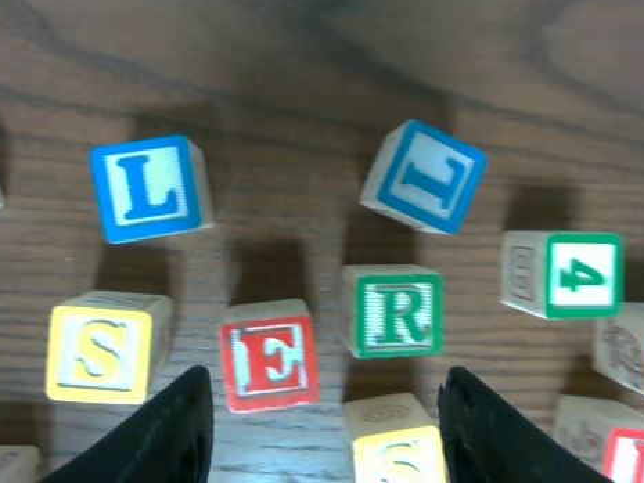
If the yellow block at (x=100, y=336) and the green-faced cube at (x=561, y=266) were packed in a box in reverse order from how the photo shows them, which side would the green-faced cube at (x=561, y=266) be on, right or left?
left
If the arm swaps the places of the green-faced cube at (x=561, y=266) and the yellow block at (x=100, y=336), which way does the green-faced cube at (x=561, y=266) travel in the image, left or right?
left
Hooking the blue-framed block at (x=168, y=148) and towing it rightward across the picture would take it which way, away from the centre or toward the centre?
toward the centre
